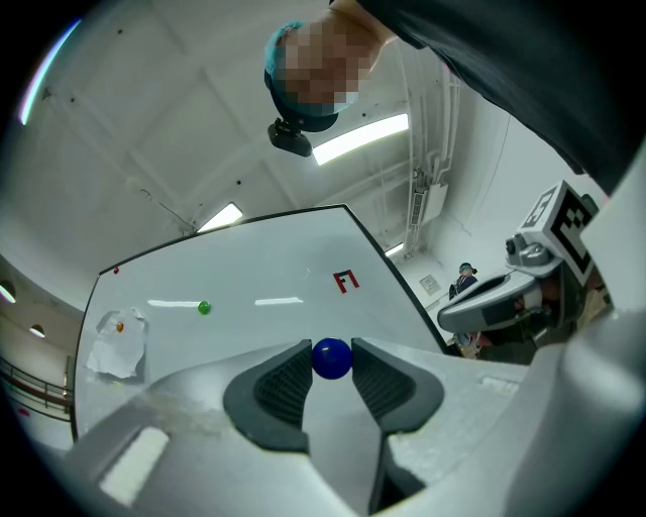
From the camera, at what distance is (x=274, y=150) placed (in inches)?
73.70

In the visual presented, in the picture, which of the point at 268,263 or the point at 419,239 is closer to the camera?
the point at 268,263

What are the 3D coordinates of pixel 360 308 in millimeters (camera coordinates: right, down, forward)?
(75, 107, 324)

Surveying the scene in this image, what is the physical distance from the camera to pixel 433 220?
3727mm

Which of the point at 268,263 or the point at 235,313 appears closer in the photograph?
the point at 235,313

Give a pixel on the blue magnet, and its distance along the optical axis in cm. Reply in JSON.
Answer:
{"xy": [330, 358], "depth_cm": 9.3}

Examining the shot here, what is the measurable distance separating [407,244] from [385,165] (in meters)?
2.611

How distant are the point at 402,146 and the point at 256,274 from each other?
331.6 cm

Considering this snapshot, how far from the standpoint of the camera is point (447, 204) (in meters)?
2.930

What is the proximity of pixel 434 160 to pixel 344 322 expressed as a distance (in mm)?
3120

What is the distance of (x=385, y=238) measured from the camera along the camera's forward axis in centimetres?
407.4

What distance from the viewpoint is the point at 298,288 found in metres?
0.347

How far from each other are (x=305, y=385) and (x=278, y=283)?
0.939 feet

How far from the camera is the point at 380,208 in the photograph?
10.468 ft

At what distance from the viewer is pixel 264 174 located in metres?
2.101

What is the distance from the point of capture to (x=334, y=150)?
1.404m

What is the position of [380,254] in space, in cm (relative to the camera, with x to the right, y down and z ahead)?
(15.5, -1.6, 43.0)

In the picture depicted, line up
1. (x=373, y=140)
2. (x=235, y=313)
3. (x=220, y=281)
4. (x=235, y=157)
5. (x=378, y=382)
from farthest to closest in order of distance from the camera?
1. (x=235, y=157)
2. (x=373, y=140)
3. (x=220, y=281)
4. (x=235, y=313)
5. (x=378, y=382)
